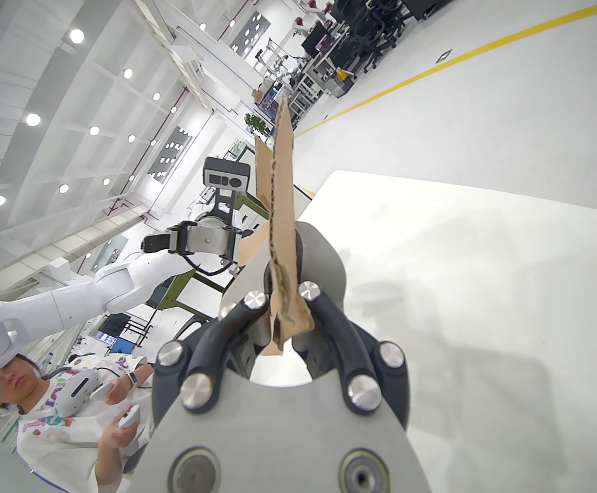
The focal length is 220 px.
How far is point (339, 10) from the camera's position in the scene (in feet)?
7.198

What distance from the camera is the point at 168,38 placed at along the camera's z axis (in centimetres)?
348.3

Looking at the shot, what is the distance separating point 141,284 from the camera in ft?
1.553

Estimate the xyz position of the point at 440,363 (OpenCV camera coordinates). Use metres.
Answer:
(0.135, 0.122, 0.194)

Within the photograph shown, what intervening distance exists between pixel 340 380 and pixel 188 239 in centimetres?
29.4

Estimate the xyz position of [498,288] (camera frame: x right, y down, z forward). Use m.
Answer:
(0.183, 0.051, 0.188)

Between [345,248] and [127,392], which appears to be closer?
[345,248]

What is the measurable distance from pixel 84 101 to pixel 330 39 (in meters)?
4.347

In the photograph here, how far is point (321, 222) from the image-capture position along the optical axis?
542 mm

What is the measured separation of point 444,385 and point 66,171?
6302 mm

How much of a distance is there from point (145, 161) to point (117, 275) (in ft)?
22.278

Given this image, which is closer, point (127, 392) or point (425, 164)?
point (127, 392)

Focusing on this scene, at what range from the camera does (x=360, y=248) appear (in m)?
0.376

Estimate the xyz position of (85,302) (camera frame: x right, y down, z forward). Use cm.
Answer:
(-46.0, 15.4, 45.1)

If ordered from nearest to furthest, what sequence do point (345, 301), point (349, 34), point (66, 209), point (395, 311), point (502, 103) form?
1. point (395, 311)
2. point (345, 301)
3. point (502, 103)
4. point (349, 34)
5. point (66, 209)

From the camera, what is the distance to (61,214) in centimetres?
449.9

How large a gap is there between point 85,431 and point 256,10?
21.741ft

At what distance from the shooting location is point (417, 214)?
31.3 centimetres

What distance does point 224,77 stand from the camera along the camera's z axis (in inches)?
146.99

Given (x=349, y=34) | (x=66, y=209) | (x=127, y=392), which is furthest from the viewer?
(x=66, y=209)

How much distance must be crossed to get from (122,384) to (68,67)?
478.4 cm

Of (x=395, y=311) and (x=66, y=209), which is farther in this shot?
(x=66, y=209)

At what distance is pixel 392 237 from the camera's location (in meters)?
0.331
